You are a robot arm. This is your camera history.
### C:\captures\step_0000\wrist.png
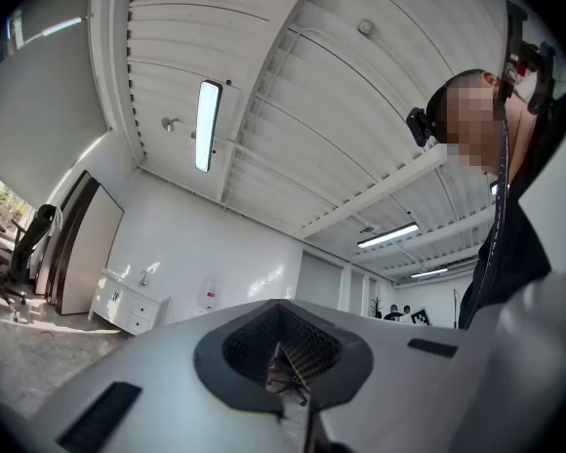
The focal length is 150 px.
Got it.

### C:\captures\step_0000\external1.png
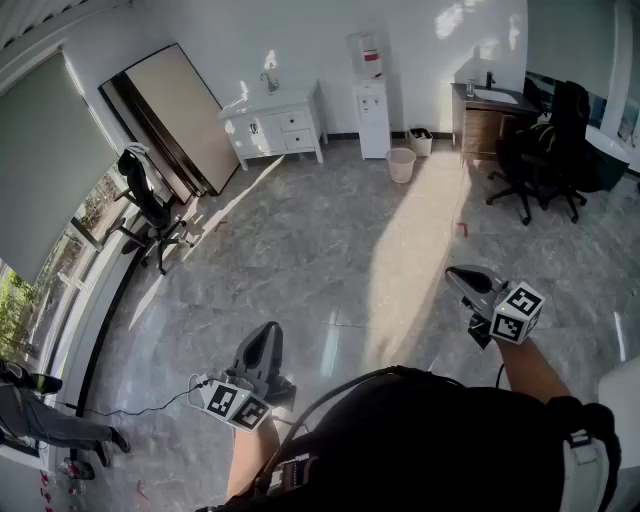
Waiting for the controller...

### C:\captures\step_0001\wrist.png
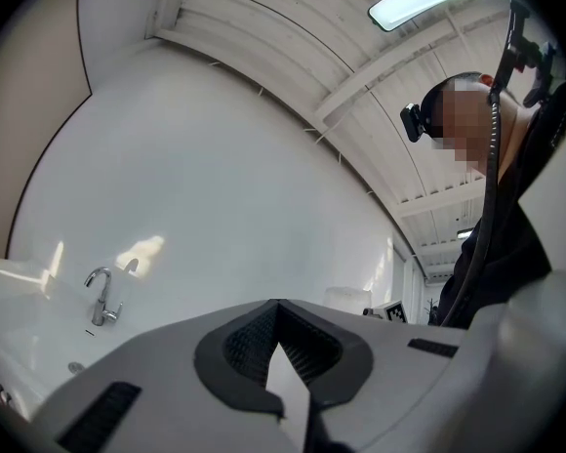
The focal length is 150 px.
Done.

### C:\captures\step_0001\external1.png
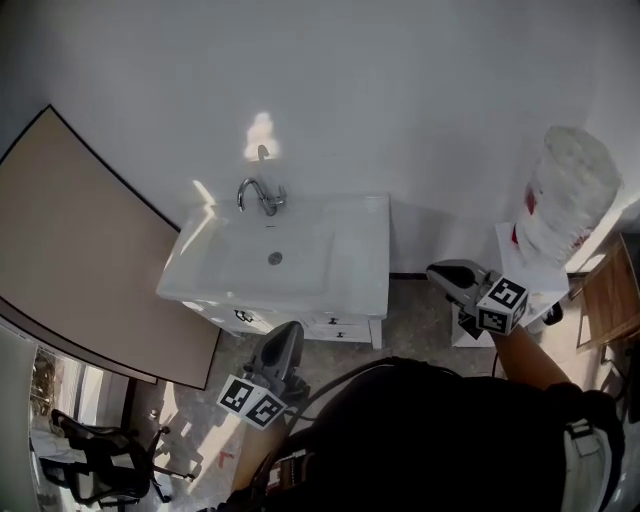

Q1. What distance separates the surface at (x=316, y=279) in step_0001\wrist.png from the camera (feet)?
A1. Somewhere near 3.5 feet.

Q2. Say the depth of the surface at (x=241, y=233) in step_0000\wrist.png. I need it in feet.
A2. About 9.8 feet.

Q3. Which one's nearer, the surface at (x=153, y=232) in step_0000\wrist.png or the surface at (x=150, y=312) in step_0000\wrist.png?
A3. Going with the surface at (x=150, y=312) in step_0000\wrist.png.

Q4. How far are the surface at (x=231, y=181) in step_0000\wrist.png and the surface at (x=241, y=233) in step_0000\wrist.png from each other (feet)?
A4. Just about 3.6 feet.

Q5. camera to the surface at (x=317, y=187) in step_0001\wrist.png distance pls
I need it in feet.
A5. Approximately 4.3 feet.

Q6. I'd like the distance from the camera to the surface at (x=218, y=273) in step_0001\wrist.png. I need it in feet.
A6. Roughly 2.3 feet from the viewpoint.

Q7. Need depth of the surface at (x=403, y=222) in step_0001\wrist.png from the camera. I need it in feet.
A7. Approximately 7.3 feet.

